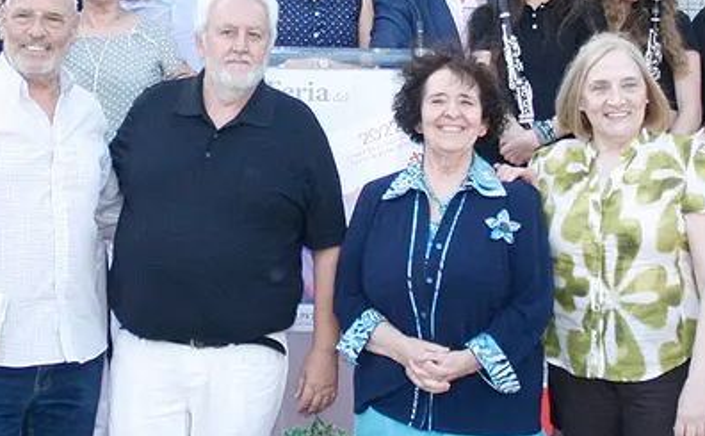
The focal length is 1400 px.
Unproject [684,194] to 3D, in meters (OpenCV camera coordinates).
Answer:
(0.89, -0.06, 3.78)

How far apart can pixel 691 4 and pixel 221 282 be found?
8.68m

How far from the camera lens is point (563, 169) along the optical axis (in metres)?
3.94

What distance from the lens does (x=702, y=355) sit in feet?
12.2

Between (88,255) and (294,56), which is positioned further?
(294,56)

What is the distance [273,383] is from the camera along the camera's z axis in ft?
13.2

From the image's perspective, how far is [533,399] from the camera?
3815 millimetres

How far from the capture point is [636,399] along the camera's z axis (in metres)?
3.77

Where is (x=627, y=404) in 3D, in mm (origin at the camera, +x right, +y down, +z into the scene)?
(741, 504, 3792)

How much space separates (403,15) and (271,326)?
147cm

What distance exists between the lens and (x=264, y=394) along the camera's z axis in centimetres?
400

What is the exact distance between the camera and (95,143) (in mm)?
4065

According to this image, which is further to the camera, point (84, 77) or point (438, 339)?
point (84, 77)

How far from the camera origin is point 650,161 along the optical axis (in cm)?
382

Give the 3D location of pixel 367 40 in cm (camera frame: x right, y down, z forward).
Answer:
(5, -64, 503)

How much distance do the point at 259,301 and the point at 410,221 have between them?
476 mm

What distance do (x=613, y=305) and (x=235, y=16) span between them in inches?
51.3

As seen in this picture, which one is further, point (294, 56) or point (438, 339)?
point (294, 56)

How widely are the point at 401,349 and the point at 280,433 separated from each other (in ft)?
4.29

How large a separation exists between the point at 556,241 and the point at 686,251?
0.35 m

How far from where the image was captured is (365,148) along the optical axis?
15.9 ft
